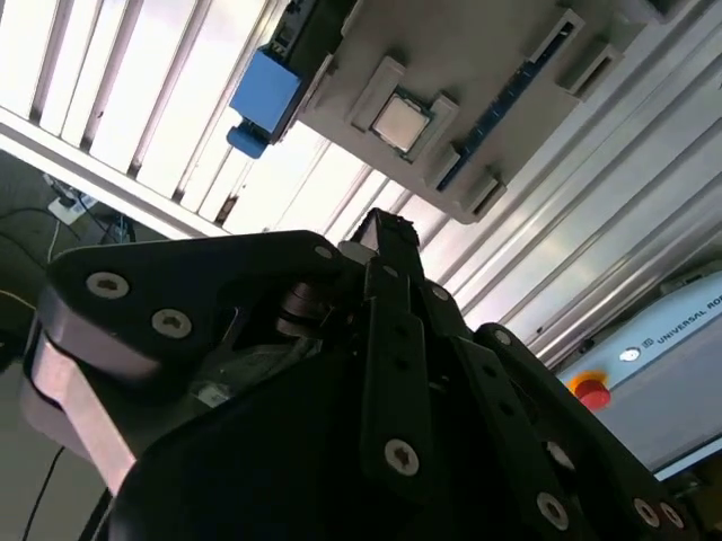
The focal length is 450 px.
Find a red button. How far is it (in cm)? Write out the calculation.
Pixel: (590, 391)
Edges: (582, 382), (605, 405)
Span in pixels = √((605 − 582)² + (405 − 382)²) = 33 px
True span ≈ 2.9 cm
Distance from the camera = focal length × true span / span in pixels = 450 × 2.9 / 33 = 39.5 cm
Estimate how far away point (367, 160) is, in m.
0.352
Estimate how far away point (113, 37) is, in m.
0.318
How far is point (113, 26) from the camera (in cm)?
31.4
